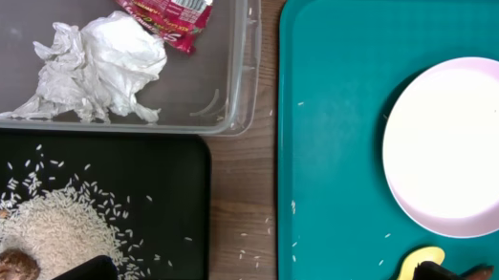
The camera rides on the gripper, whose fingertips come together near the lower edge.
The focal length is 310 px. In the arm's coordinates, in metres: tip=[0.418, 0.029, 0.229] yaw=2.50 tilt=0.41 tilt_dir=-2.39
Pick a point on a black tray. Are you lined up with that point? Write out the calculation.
Black tray: at (153, 165)
Going straight down, the gripper lands at: (246, 183)
Error right in the image ≈ -0.096 m
Error up in the image ≈ 0.018 m
Image right, in the arm's axes = (cos(yaw), sin(yaw)) = (cos(2.50), sin(2.50)) = (-0.801, 0.598)
Image up, in the arm's axes = (-sin(yaw), cos(yaw)) = (-0.598, -0.801)
Move = error right · image right + error up · image up = -0.096 · (-0.801, 0.598) + 0.018 · (-0.598, -0.801) = (0.066, -0.072) m
Target = tip + move = (0.418, 0.029) + (0.066, -0.072) = (0.484, -0.043) m
Length of the move = √(0.066² + (-0.072)²) = 0.098 m
Lined up (within 0.02 m)? 0.098 ≥ 0.02, so no
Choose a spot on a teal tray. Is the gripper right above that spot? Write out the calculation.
Teal tray: at (363, 38)
Going straight down, the gripper lands at: (246, 183)
Error right in the image ≈ 0.119 m
Error up in the image ≈ 0.153 m
Image right, in the arm's axes = (cos(yaw), sin(yaw)) = (cos(2.50), sin(2.50)) = (-0.801, 0.598)
Image up, in the arm's axes = (-sin(yaw), cos(yaw)) = (-0.598, -0.801)
Move = error right · image right + error up · image up = 0.119 · (-0.801, 0.598) + 0.153 · (-0.598, -0.801) = (-0.187, -0.051) m
Target = tip + move = (0.418, 0.029) + (-0.187, -0.051) = (0.231, -0.022) m
Length of the move = √((-0.187)² + (-0.051)²) = 0.194 m
Lined up (within 0.02 m)? 0.194 ≥ 0.02, so no
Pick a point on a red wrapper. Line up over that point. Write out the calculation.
Red wrapper: at (172, 12)
Going straight down, the gripper lands at: (246, 183)
Error right in the image ≈ -0.072 m
Error up in the image ≈ 0.163 m
Image right, in the arm's axes = (cos(yaw), sin(yaw)) = (cos(2.50), sin(2.50)) = (-0.801, 0.598)
Image up, in the arm's axes = (-sin(yaw), cos(yaw)) = (-0.598, -0.801)
Move = error right · image right + error up · image up = -0.072 · (-0.801, 0.598) + 0.163 · (-0.598, -0.801) = (-0.040, -0.174) m
Target = tip + move = (0.418, 0.029) + (-0.040, -0.174) = (0.378, -0.145) m
Length of the move = √((-0.040)² + (-0.174)²) = 0.179 m
Already lined up (within 0.02 m)? 0.179 ≥ 0.02, so no
